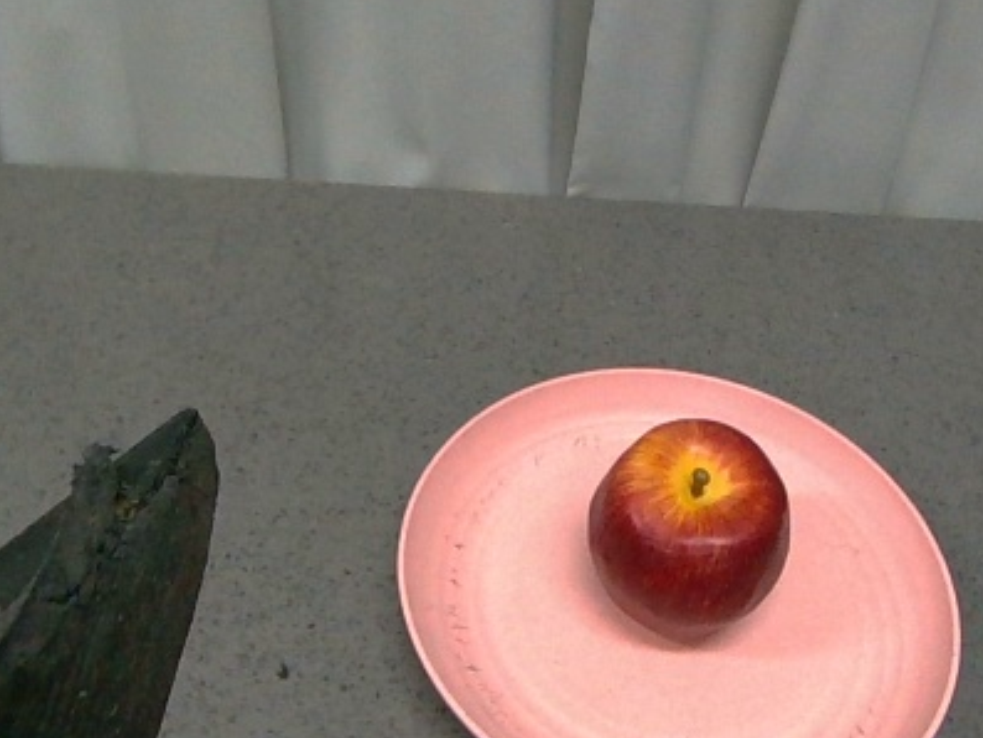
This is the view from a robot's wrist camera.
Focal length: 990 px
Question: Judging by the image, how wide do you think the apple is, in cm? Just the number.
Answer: 8.2

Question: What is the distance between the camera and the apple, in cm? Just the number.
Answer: 37.1

